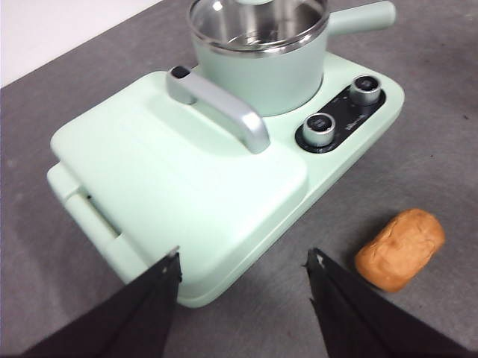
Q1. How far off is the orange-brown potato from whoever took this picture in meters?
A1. The photo places the orange-brown potato at a depth of 0.309 m.

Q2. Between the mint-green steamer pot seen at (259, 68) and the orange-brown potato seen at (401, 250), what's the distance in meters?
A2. Taking depth into account, the mint-green steamer pot and the orange-brown potato are 0.224 m apart.

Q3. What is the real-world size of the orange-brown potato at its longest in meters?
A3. The estimated length of the orange-brown potato is 0.092 m.

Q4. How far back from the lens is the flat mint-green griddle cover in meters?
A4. The photo places the flat mint-green griddle cover at a depth of 0.328 m.

